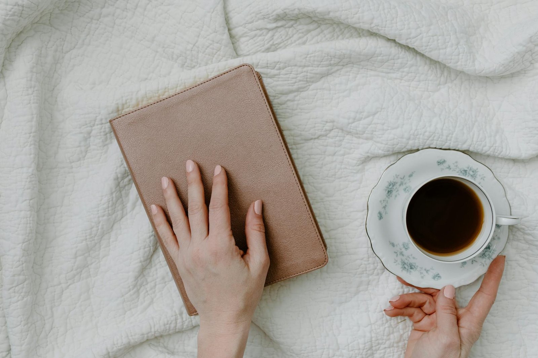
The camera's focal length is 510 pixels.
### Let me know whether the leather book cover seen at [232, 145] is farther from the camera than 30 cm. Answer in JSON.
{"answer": true}

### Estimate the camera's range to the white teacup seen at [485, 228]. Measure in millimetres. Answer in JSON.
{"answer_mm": 520}

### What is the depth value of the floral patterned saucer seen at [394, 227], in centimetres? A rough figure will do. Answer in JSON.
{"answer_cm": 54}

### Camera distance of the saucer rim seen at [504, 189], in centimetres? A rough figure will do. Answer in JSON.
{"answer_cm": 54}

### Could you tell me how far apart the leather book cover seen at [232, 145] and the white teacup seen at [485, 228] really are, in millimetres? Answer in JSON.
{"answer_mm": 270}

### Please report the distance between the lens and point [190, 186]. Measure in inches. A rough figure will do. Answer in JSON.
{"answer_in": 20}

